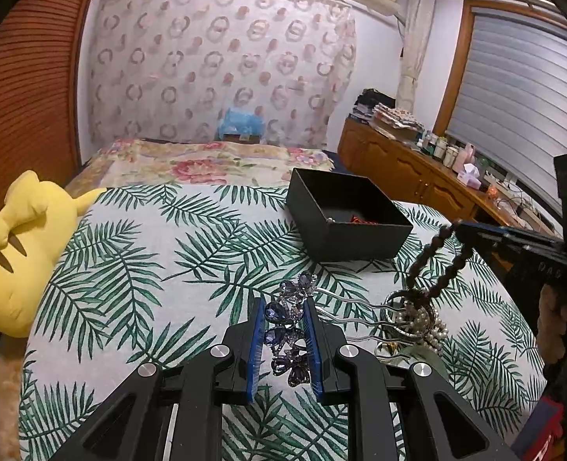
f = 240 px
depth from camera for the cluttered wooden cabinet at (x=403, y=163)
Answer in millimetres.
I'd say 1517 mm.
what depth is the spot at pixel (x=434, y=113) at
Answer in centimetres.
About 157.8 cm.
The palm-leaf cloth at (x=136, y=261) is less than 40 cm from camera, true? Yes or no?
Yes.
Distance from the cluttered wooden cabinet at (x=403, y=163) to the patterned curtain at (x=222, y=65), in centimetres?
About 158.5 cm, straight-line.
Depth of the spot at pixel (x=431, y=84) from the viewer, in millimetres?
Close to 1530 mm.
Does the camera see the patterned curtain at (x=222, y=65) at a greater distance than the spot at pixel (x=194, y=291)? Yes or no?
Yes.
